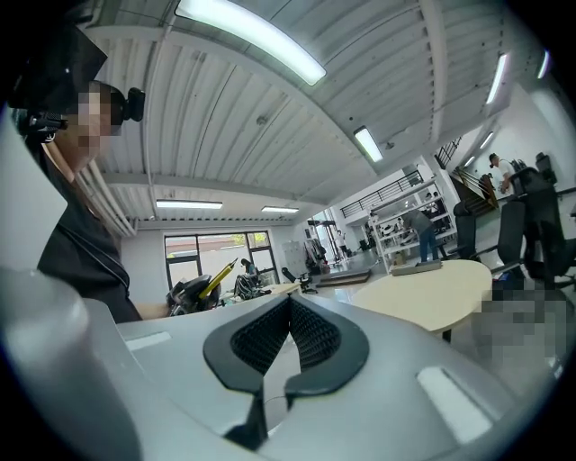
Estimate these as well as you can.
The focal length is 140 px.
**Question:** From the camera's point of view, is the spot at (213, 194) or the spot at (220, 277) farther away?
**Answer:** The spot at (213, 194)

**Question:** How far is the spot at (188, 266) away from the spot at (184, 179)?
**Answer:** About 8.8 ft

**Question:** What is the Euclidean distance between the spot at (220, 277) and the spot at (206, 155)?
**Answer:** About 7.0 ft

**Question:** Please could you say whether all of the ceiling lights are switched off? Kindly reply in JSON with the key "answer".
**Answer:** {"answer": "no"}

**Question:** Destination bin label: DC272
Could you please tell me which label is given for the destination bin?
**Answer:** The destination bin label is DC272.

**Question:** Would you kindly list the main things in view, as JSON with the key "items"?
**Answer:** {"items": ["gripper", "people", "round-edged table", "chairs", "ceiling lights", "windows", "shelving rack", "staircase", "yellow and black object"]}

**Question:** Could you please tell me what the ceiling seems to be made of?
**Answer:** The ceiling seems to be made of corrugated metal panels.

